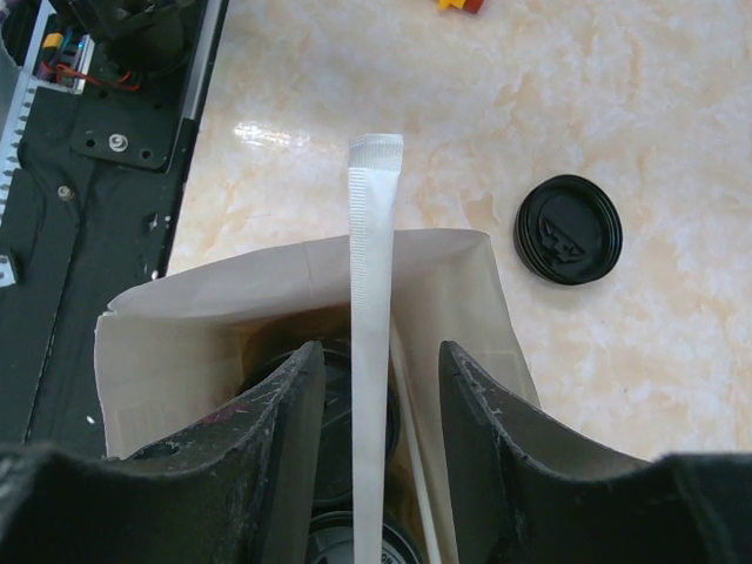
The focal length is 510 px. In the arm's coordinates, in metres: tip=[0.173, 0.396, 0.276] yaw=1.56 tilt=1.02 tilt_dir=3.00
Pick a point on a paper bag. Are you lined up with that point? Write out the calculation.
Paper bag: pixel (168, 341)
Where the gripper would land, going straight down: (378, 355)
Error right in the image ≈ -0.067 m
Error up in the image ≈ 0.004 m
Image right, in the arm's axes = (cos(yaw), sin(yaw)) = (cos(1.56), sin(1.56)) = (0.011, 1.000)
Image up, in the arm's axes = (-sin(yaw), cos(yaw)) = (-1.000, 0.011)
Move = error right × image right + error up × image up = -0.067 × (0.011, 1.000) + 0.004 × (-1.000, 0.011) = (-0.005, -0.067) m
Target = tip + move = (0.173, 0.396) + (-0.005, -0.067) = (0.168, 0.329) m
Length of the move = √((-0.005)² + (-0.067)²) = 0.067 m
Lined up (within 0.02 m)? 0.067 ≥ 0.02, so no
